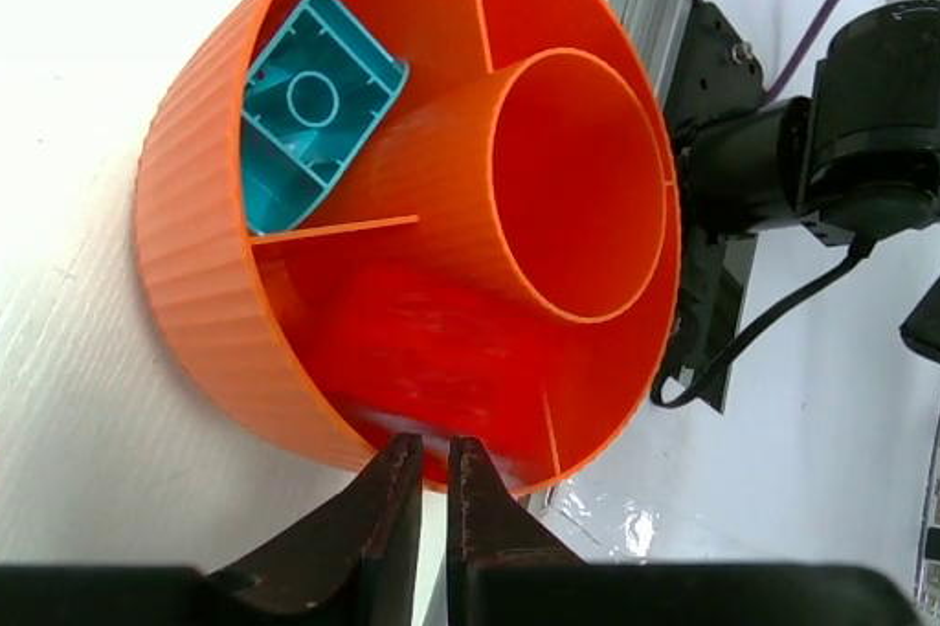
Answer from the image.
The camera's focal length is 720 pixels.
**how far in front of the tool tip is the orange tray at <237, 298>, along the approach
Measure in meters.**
0.022m

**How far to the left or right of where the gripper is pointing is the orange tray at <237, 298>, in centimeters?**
4.0cm to the left

